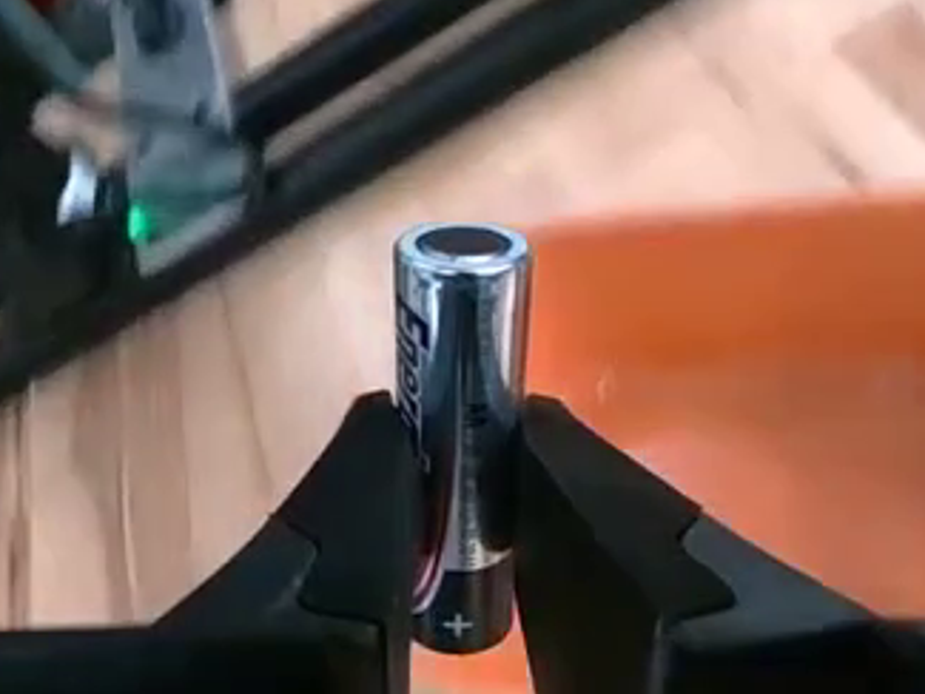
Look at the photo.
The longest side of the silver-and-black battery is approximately 46 millimeters.
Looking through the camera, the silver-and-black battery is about 86 millimeters away.
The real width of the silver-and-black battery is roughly 11 millimeters.
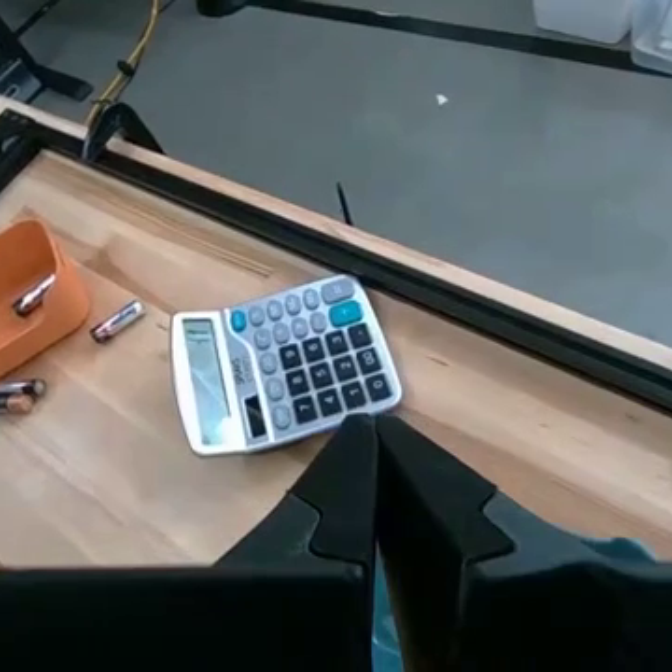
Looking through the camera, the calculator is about 432 millimeters away.
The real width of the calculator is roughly 149 millimeters.
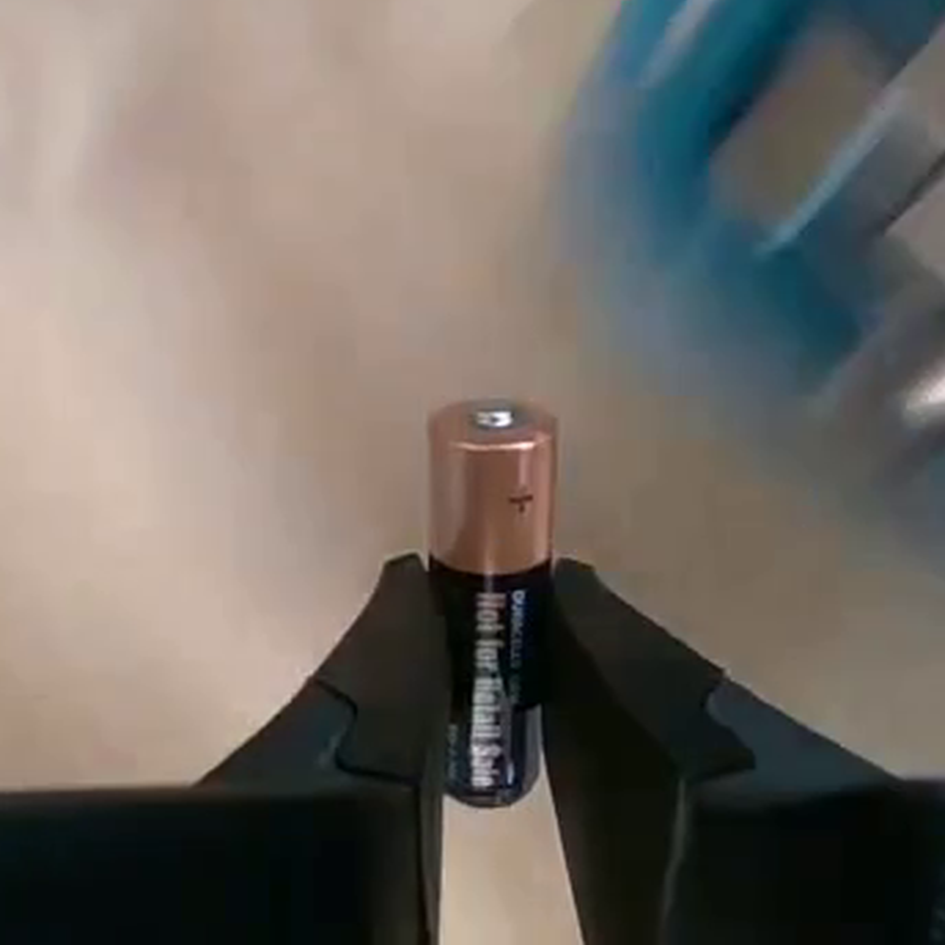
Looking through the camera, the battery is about 87 millimeters away.
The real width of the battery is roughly 12 millimeters.
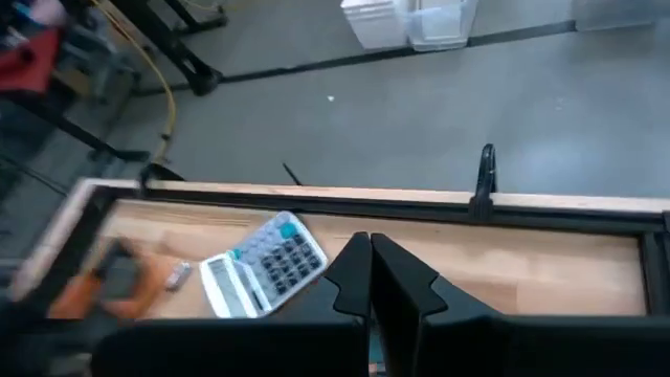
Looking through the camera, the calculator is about 447 millimeters away.
